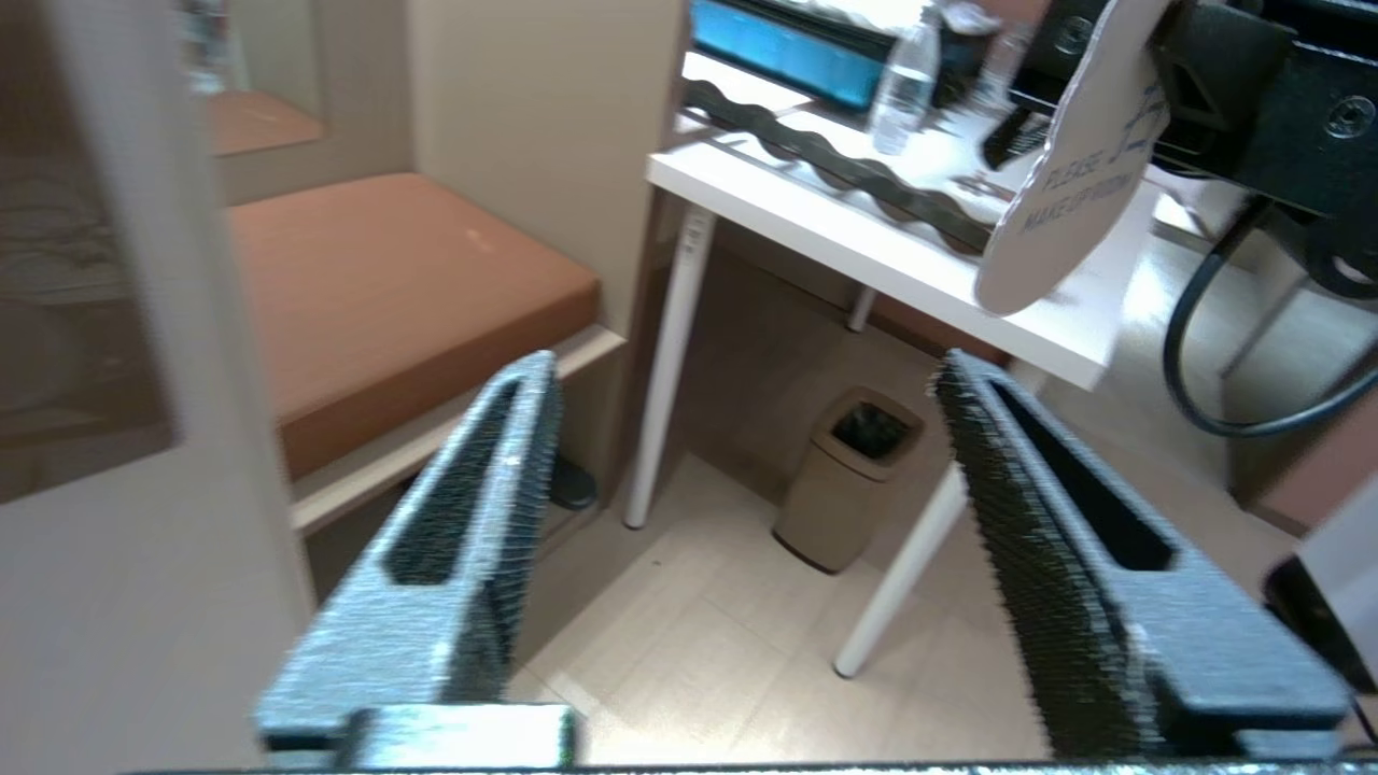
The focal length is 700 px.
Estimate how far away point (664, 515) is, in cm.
139.4
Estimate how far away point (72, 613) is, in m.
0.262
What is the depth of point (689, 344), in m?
1.849
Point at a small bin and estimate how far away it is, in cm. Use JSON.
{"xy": [849, 475], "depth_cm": 121.8}
